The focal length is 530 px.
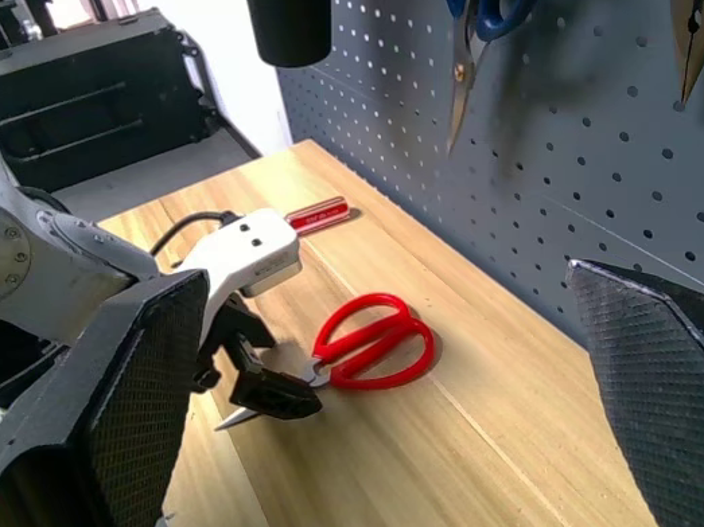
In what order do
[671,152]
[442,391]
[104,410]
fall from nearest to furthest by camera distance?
[104,410] → [671,152] → [442,391]

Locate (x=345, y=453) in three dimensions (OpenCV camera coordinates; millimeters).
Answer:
(-5, 125, 351)

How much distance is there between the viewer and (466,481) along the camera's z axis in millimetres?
323

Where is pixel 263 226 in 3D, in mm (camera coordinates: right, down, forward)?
(-58, -25, 345)

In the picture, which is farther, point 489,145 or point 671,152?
point 489,145

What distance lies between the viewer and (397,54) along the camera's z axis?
1.497 ft

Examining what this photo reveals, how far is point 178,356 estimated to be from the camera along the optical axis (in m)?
0.09

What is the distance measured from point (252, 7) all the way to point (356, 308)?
0.842 feet

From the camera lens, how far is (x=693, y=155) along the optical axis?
0.851 ft

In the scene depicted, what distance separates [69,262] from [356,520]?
0.714ft

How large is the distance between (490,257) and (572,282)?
14.58 inches

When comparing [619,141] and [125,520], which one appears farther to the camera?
[619,141]

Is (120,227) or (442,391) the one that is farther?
(120,227)

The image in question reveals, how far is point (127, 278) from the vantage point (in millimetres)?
281

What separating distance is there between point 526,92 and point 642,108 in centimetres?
8.2

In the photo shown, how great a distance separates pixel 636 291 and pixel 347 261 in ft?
1.36

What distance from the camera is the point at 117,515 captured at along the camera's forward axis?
6.5 centimetres

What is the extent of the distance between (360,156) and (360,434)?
1.203 feet

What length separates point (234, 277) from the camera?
0.32 metres

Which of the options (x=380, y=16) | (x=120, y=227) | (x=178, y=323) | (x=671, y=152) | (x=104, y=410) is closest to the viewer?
(x=104, y=410)

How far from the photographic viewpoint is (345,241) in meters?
0.52

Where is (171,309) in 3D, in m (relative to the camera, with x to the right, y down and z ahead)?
(-0.028, 0.007, 0.083)

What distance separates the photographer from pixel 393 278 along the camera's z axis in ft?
1.54
